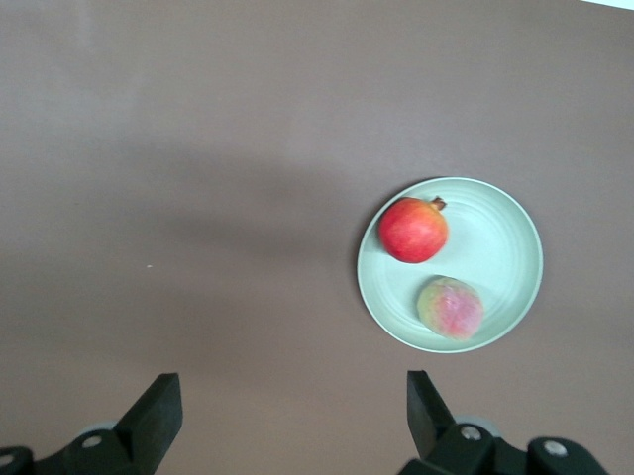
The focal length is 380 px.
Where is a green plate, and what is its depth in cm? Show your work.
Pixel: (491, 251)
Opposite edges: (358, 265), (542, 265)
Size in pixels = 542 − 358 = 184 px
Physical size ≈ 22.7 cm
Distance from the camera = focal length × physical size / size in pixels = 380 × 22.7 / 184 = 46.9 cm
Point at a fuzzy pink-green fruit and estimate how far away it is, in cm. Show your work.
Pixel: (450, 306)
Opposite edges: (421, 293), (481, 323)
Size in pixels = √((481 − 421)² + (323 − 293)²) = 67 px
Physical size ≈ 7.6 cm
Distance from the camera = focal length × physical size / size in pixels = 380 × 7.6 / 67 = 43.1 cm
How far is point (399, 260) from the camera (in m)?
0.456
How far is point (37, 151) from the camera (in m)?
0.507
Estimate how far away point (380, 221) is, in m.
0.461
